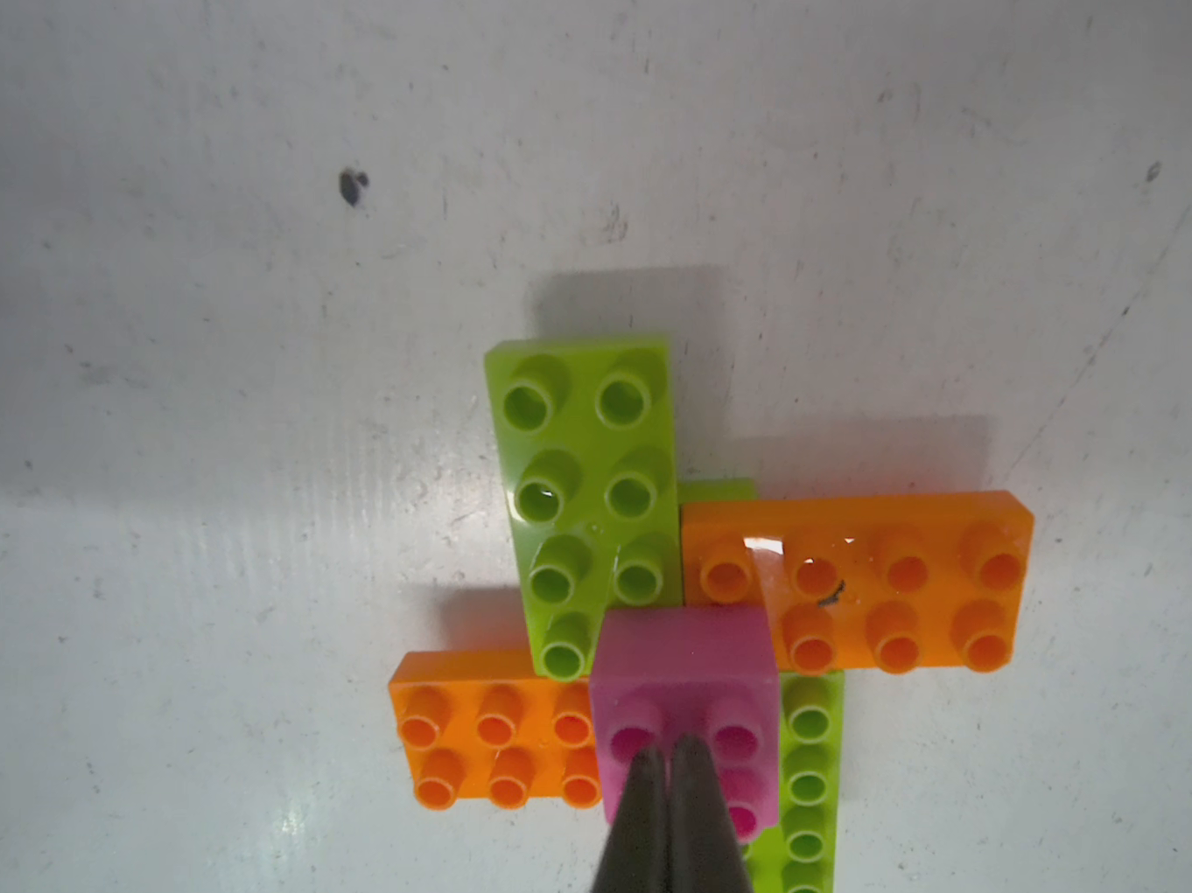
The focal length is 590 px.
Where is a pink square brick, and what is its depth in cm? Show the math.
Location: (683, 666)
Edges: (593, 724), (779, 724)
Apparent span = 779 - 593 = 186 px
Actual span ≈ 3.0 cm
Distance = focal length * actual span / apparent span = 590 * 3.0 / 186 = 9.5 cm
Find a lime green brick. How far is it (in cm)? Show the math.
Location: (585, 403)
Edges: (509, 513), (677, 499)
Apparent span = sqrt((677 - 509)^2 + (513 - 499)^2) = 169 px
Actual span ≈ 3.0 cm
Distance = focal length * actual span / apparent span = 590 * 3.0 / 169 = 10.5 cm
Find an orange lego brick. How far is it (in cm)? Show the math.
Location: (887, 582)
Edges: (684, 593), (1022, 580)
Apparent span = sqrt((1022 - 684)^2 + (593 - 580)^2) = 338 px
Actual span ≈ 6.1 cm
Distance = focal length * actual span / apparent span = 590 * 6.1 / 338 = 10.6 cm
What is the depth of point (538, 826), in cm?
16.2
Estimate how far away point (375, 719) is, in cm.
15.1
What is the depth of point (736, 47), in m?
0.099
